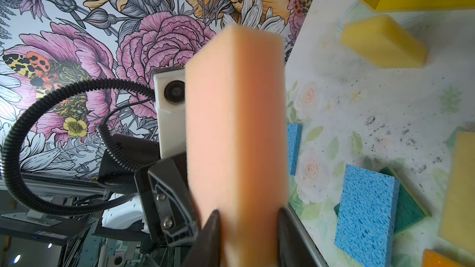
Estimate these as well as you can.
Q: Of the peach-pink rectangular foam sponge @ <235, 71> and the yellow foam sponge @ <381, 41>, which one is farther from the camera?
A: The yellow foam sponge
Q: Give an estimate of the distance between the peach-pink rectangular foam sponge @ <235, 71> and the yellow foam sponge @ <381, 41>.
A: Roughly 26.5 centimeters
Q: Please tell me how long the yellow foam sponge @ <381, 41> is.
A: Roughly 12.3 centimeters
